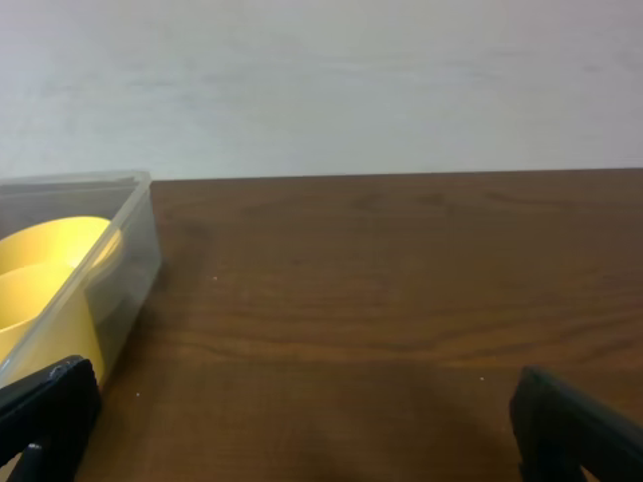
Length of the straight line joining the spot at (500, 139) and the spot at (95, 313) (millimetres)?

About 488 millimetres.

Work out how far the spot at (95, 313) is from the camera's viewpoint. (in millimetres)

About 284 millimetres.

The spot at (452, 322) from the spot at (438, 359), distance (millimetres)?

About 44 millimetres.

Compute the depth of the spot at (438, 359) in camera coordinates. (in millimetres)

About 321 millimetres.

How far does the camera sit from the spot at (452, 322) (millimetres)?

About 354 millimetres.

At what distance from the camera does the spot at (610, 75) appear (millimetres)?

About 493 millimetres.

